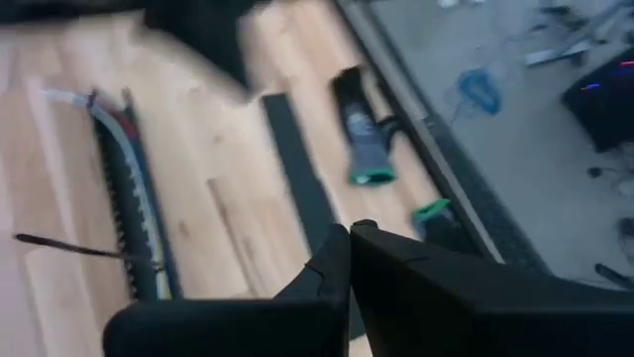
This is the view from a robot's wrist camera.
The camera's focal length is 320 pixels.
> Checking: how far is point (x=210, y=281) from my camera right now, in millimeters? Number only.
416
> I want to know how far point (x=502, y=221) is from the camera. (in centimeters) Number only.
92.1
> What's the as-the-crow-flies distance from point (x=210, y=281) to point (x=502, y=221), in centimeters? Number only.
84.0
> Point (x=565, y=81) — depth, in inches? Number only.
90.9
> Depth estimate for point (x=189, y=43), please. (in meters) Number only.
0.208
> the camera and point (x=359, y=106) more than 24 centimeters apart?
Yes
